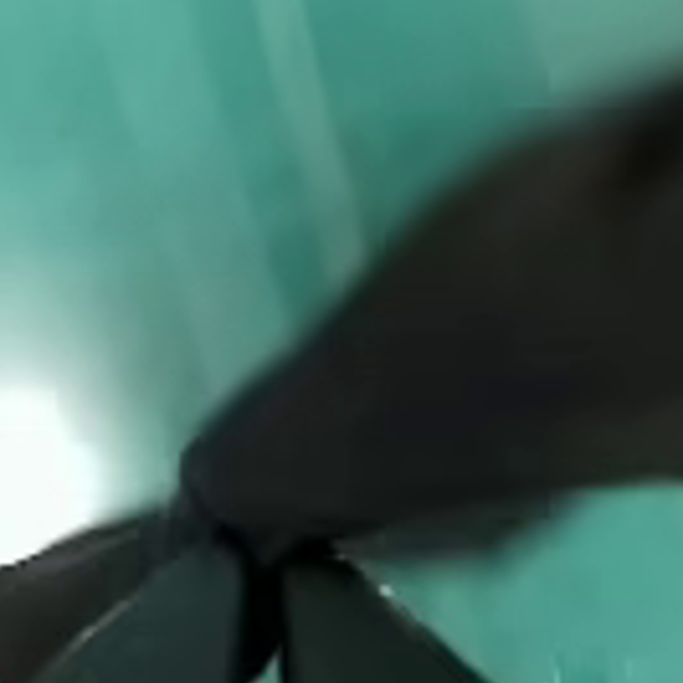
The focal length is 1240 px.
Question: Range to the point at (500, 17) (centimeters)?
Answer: 41.6

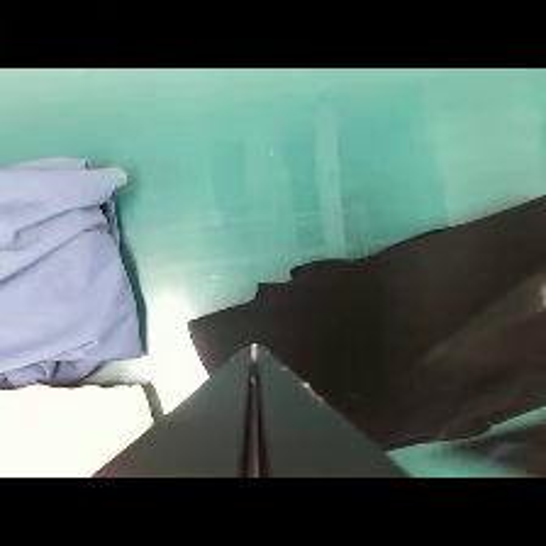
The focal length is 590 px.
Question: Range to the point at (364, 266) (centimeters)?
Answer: 45.6

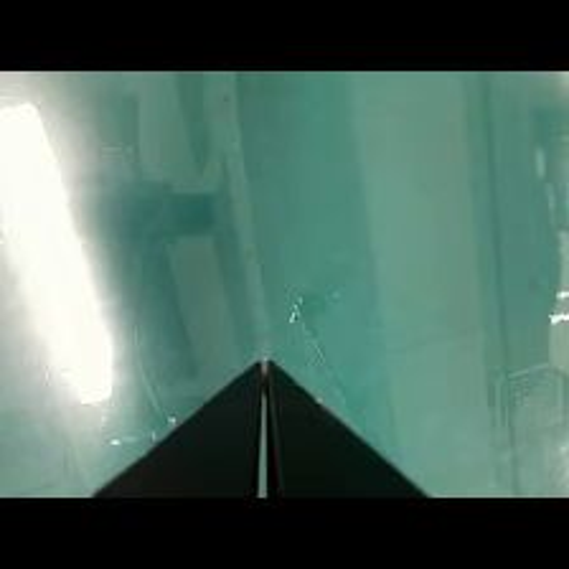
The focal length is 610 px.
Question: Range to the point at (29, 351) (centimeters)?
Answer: 27.9

